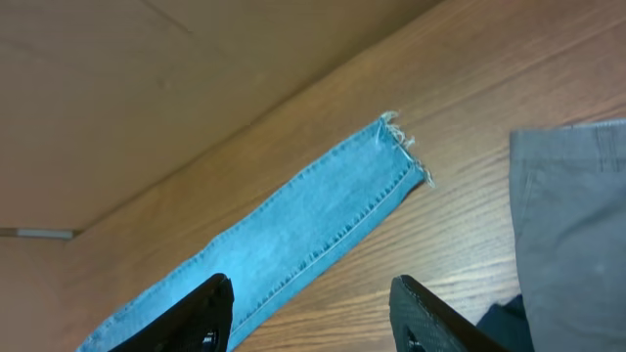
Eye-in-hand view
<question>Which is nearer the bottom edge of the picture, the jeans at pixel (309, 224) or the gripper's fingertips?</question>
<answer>The gripper's fingertips are closer to the bottom edge than the jeans at pixel (309, 224).</answer>
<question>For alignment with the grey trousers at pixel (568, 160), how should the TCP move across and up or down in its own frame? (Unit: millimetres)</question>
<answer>The in-plane displacement from the gripper axis to the grey trousers at pixel (568, 160) amounts to 274 mm right and 54 mm down.</answer>
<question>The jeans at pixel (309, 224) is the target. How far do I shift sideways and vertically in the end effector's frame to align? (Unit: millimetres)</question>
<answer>To line the gripper up with the jeans at pixel (309, 224) in its own frame, it should move 3 mm left and 213 mm down.</answer>
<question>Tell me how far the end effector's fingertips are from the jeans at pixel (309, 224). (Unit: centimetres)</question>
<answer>41.7 cm.</answer>
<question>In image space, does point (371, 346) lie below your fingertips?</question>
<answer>Yes.</answer>
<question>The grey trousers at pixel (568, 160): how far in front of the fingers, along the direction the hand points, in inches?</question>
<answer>The grey trousers at pixel (568, 160): 9.5 in.</answer>
